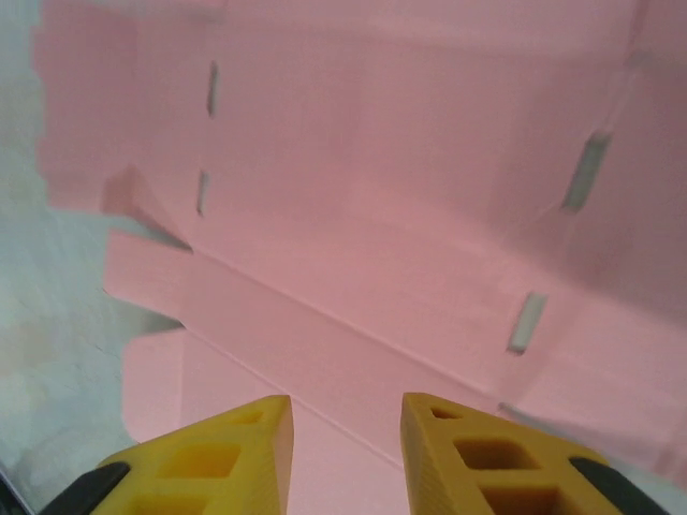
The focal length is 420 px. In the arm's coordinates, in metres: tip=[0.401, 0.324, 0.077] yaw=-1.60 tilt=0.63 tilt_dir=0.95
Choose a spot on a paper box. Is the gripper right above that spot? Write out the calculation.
Paper box: pixel (408, 214)
Where the gripper would land: (434, 342)
Gap right in the picture: about -0.009 m
Gap up in the picture: about 0.044 m
Picture right, in the arm's axes = (cos(yaw), sin(yaw)) = (cos(-1.60), sin(-1.60)) = (-0.029, -1.000)
Picture up, in the arm's axes = (-sin(yaw), cos(yaw)) = (1.000, -0.029)
Move = gap right * picture right + gap up * picture up = -0.009 * (-0.029, -1.000) + 0.044 * (1.000, -0.029) = (0.044, 0.008) m
Target = tip + move = (0.401, 0.324) + (0.044, 0.008) = (0.445, 0.332) m
Length of the move = sqrt(0.044^2 + 0.008^2) = 0.045 m
Lined up (within 0.02 m)? 0.045 >= 0.02, so no
